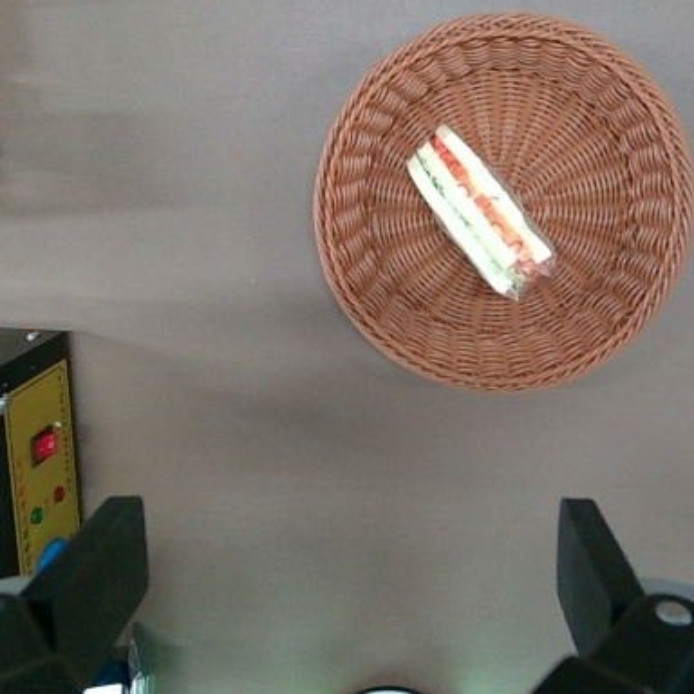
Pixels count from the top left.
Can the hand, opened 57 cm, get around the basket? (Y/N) Y
